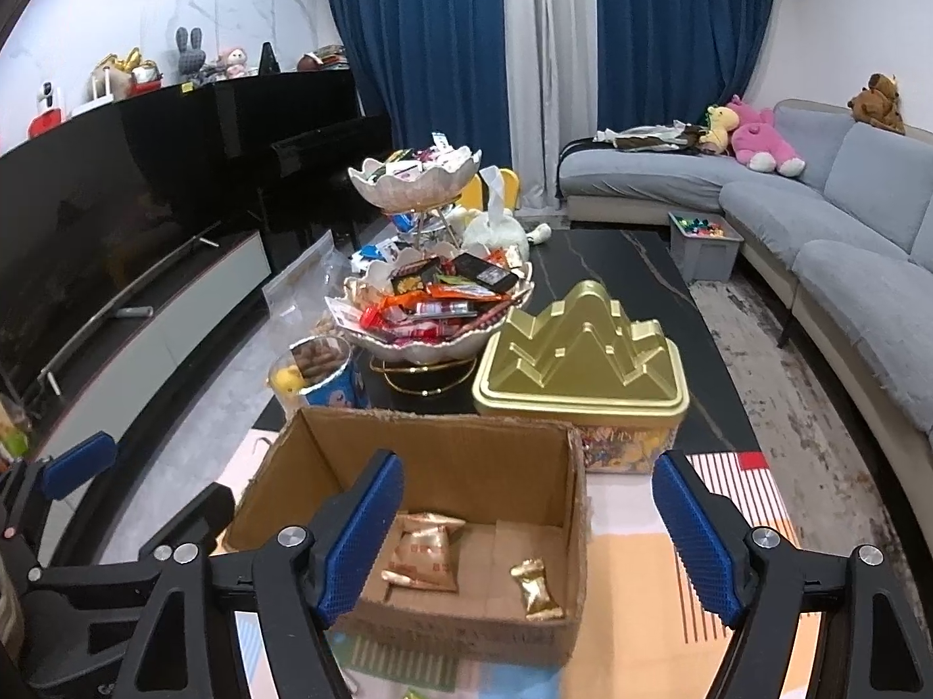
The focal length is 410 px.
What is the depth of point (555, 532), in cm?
35.3
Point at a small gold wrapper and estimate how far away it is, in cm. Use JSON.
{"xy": [539, 603], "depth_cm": 29.0}
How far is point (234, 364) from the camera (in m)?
1.288
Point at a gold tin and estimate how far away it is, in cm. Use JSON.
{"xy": [579, 362], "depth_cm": 35.8}
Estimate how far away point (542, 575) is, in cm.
31.1
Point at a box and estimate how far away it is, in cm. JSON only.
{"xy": [703, 259], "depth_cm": 153.5}
